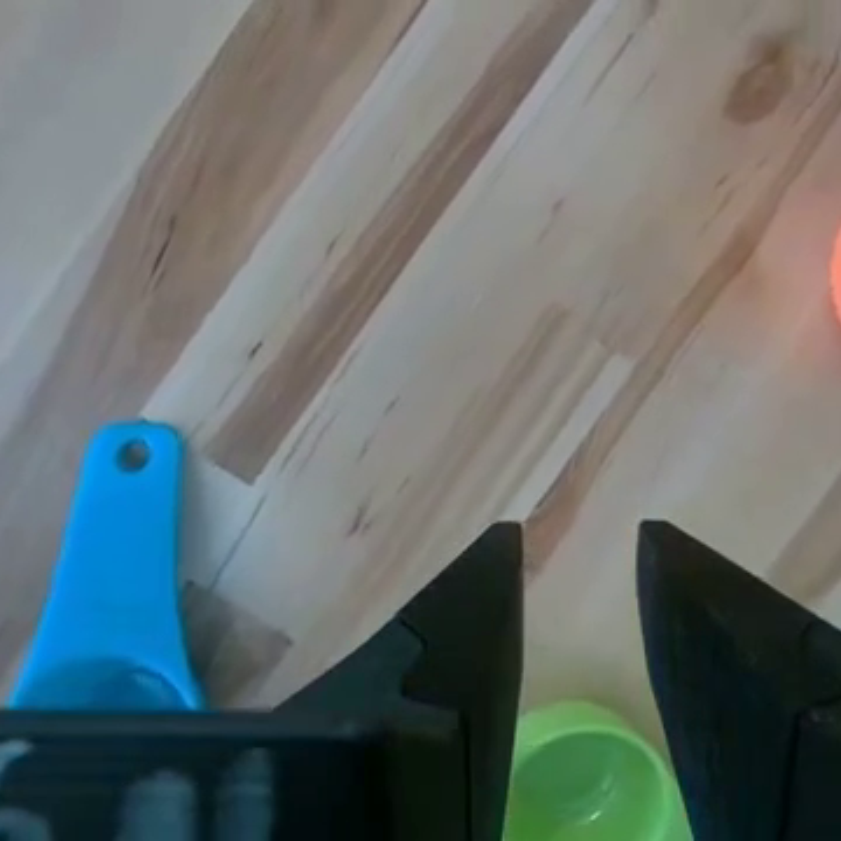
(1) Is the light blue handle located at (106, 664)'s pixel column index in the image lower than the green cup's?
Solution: yes
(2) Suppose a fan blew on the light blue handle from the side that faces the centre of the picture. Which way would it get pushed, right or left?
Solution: left
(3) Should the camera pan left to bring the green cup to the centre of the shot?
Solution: no
